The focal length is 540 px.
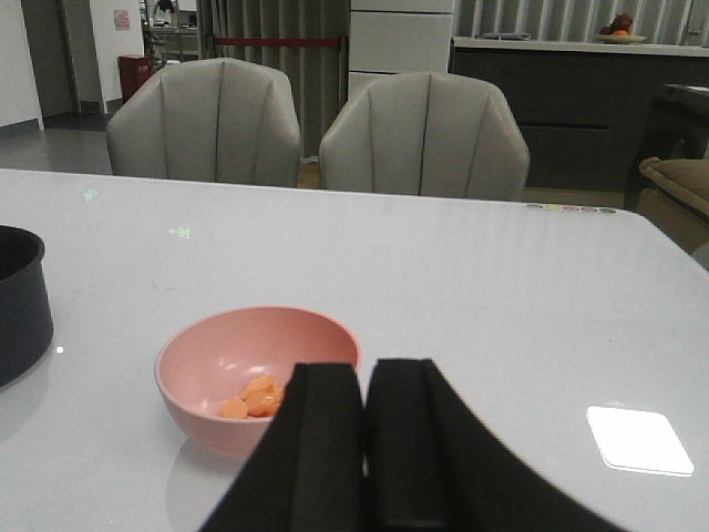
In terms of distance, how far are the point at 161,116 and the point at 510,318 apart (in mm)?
1138

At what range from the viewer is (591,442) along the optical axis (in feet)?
1.278

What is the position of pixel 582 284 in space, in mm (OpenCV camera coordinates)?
(265, 36, 631)

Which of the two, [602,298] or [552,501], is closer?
[552,501]

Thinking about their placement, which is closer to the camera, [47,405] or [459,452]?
[459,452]

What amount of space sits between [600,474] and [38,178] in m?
0.942

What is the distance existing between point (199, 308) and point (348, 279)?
0.549 feet

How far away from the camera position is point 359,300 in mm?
574

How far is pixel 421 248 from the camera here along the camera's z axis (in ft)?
2.333

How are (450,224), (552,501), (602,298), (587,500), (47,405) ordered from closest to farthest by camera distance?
1. (552,501)
2. (587,500)
3. (47,405)
4. (602,298)
5. (450,224)

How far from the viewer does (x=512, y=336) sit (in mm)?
519

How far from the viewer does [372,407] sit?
3.95 inches

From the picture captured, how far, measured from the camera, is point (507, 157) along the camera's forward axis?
4.036 ft

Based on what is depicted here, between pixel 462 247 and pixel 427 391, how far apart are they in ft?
2.072

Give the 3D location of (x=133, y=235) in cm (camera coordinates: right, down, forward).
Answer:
(-28.6, -2.3, 72.0)

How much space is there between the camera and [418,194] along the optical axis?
137.3 centimetres

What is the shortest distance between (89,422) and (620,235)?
710 mm

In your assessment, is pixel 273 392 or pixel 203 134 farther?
pixel 203 134

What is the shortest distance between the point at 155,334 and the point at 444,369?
0.261 metres

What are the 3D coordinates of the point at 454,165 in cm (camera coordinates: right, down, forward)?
(25.0, -21.2, 132.3)

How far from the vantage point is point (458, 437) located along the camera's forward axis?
8.5 centimetres

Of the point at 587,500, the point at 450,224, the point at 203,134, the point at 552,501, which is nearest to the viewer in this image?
the point at 552,501

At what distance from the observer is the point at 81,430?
0.382 metres
